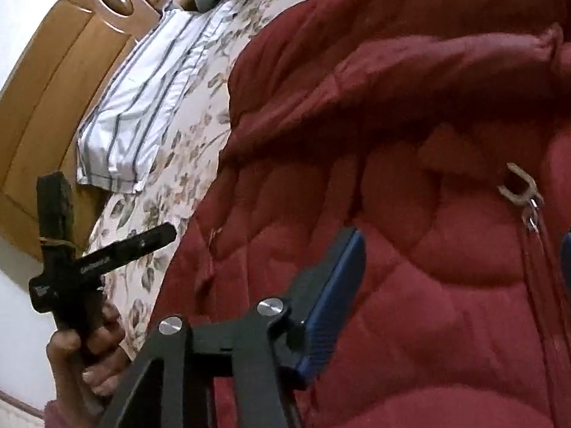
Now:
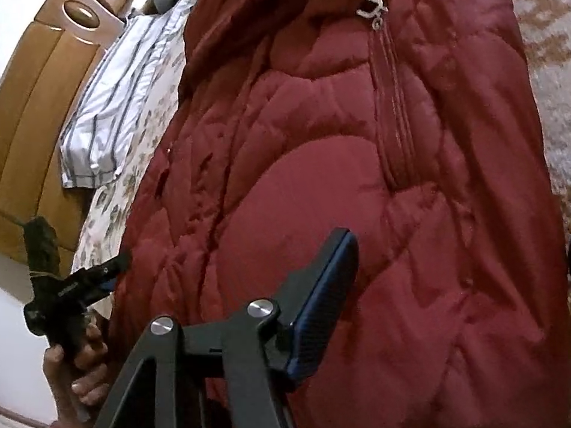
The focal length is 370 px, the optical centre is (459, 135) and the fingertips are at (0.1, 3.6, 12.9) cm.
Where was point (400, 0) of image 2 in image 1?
[566, 197]
